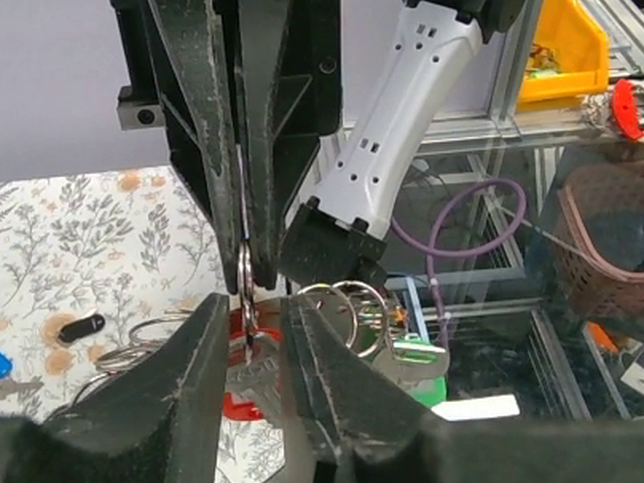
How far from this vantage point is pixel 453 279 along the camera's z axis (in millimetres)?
671

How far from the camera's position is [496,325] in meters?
0.632

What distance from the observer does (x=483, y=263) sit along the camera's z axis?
68.5 cm

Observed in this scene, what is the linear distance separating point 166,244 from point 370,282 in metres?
0.287

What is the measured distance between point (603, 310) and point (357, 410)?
2.065 feet

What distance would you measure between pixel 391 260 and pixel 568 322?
0.186m

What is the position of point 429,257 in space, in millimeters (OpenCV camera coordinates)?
(115, 17, 685)

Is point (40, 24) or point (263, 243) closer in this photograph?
point (263, 243)

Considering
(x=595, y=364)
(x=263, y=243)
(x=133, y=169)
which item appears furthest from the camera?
(x=133, y=169)

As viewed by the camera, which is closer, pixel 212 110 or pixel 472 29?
pixel 212 110

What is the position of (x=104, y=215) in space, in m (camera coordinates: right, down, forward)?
(-0.266, -0.031, 0.737)

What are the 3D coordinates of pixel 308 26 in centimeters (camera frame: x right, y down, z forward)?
(-0.4, -6.7, 19.1)

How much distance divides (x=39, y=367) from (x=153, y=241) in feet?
0.620

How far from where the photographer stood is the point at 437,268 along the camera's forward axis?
681 millimetres

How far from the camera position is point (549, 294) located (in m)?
0.659

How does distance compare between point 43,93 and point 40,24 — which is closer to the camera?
point 40,24

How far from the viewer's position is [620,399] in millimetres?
580

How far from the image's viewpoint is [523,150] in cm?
80.8

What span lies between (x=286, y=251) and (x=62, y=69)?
41.0cm

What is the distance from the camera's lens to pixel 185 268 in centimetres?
68.1

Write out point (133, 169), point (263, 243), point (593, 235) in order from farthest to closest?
point (133, 169) → point (593, 235) → point (263, 243)

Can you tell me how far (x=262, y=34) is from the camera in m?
0.156

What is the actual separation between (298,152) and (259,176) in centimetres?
5.4
